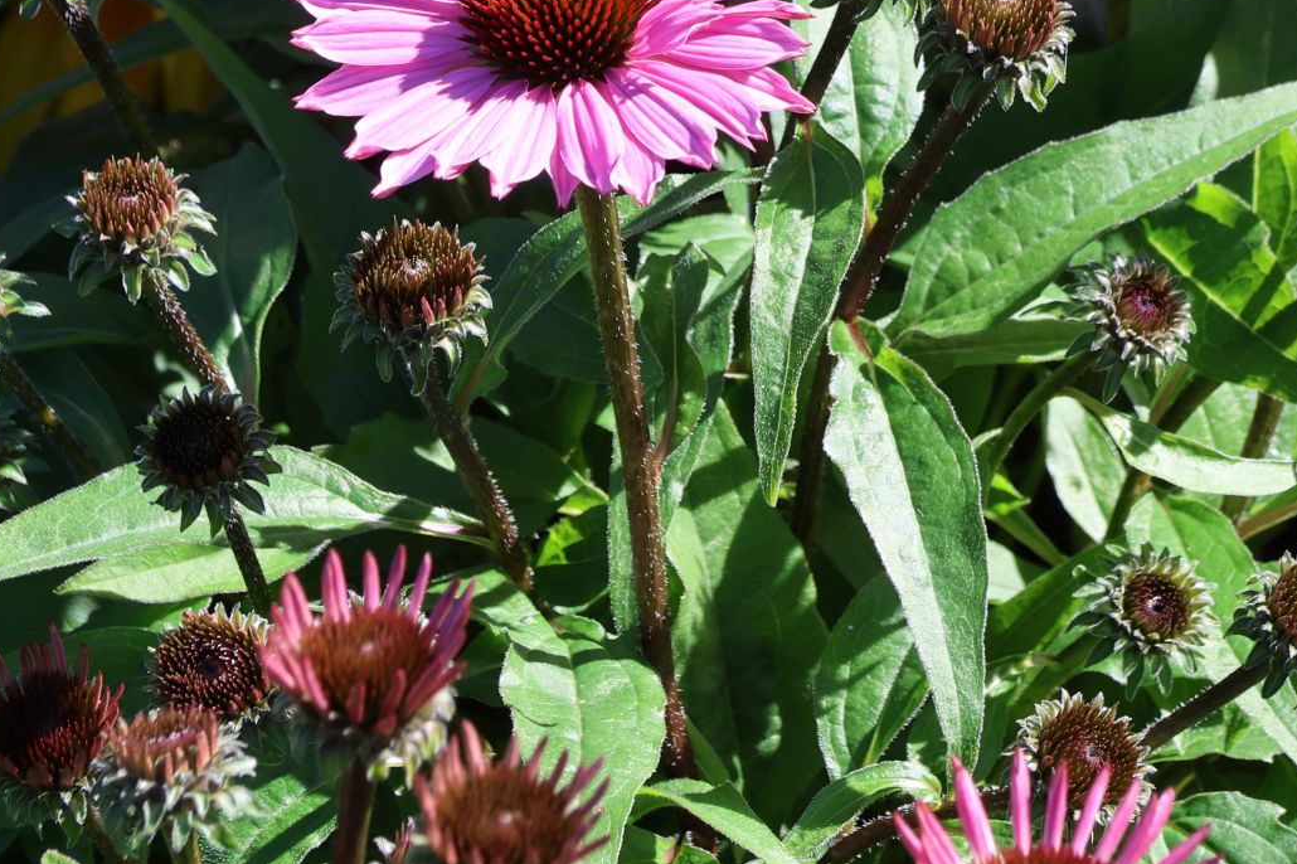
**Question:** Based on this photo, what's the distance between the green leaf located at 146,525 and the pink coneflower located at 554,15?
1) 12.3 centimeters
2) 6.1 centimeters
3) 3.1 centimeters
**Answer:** 1)

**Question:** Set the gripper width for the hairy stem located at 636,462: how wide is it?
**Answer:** 0.6 centimeters.

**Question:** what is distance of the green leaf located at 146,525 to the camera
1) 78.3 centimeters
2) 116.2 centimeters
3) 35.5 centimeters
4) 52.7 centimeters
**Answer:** 4)

